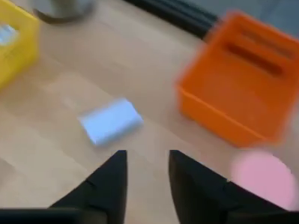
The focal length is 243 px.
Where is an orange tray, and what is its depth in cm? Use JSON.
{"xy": [248, 88], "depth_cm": 32.1}
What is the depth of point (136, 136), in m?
0.291
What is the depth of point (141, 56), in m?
0.351
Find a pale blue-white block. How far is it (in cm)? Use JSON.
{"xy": [111, 121], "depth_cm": 28.2}
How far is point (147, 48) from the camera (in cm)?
35.8
